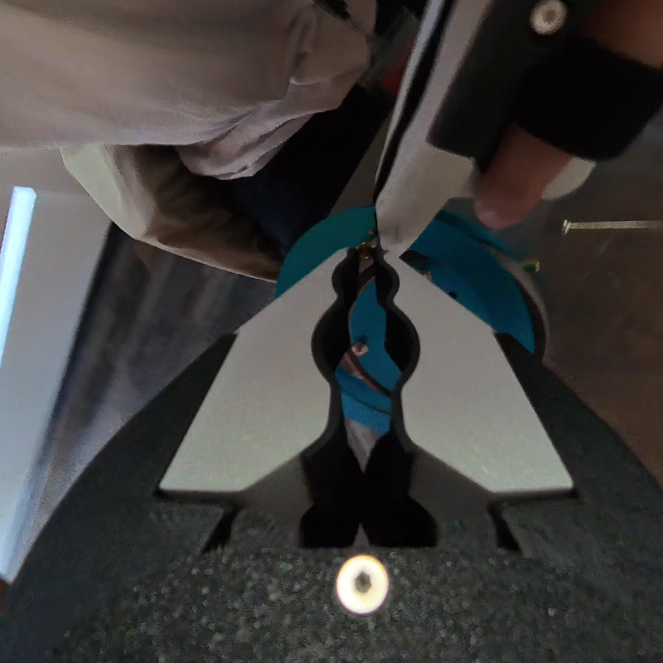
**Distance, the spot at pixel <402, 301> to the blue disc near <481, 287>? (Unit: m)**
About 0.065 m

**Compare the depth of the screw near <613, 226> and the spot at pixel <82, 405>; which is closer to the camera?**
The screw near <613, 226>

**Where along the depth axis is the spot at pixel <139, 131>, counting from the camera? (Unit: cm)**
About 31.5 cm

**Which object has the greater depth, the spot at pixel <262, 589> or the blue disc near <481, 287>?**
The blue disc near <481, 287>

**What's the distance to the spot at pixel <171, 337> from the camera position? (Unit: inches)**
About 67.5 in

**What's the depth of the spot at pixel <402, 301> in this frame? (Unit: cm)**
About 10.4 cm

